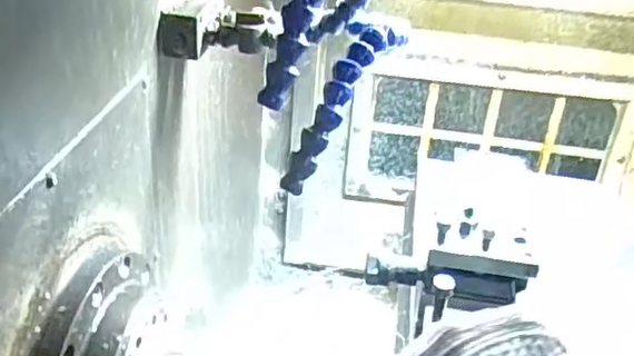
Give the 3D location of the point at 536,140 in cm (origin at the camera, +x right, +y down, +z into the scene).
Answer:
(35.2, -6.0, 108.1)

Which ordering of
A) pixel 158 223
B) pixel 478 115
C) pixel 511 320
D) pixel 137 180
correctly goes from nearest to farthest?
pixel 511 320, pixel 137 180, pixel 158 223, pixel 478 115

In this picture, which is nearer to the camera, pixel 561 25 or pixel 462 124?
pixel 561 25

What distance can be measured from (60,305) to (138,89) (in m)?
0.178

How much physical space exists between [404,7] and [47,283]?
72.5 cm

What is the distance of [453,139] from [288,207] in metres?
0.292

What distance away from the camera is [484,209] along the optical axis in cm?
111.8

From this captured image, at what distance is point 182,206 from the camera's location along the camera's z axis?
0.673 metres

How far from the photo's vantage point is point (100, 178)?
0.453m

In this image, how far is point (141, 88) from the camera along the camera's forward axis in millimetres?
510

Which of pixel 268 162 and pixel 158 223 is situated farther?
pixel 268 162

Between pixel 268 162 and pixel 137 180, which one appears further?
pixel 268 162

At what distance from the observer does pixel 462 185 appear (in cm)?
110.2

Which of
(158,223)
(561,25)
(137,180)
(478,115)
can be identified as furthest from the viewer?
(478,115)

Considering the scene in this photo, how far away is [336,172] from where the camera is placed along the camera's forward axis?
3.751ft

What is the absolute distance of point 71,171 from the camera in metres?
0.410

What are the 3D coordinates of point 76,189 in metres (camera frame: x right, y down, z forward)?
(-0.149, 0.007, 0.418)

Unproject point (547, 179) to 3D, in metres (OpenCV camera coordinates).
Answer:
(0.378, 0.003, 1.105)

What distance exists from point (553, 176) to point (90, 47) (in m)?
0.869

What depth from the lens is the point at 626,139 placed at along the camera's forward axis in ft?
3.499

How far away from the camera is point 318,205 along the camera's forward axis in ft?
3.745

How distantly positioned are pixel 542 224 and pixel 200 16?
2.531 ft

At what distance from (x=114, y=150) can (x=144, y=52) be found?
0.284 ft
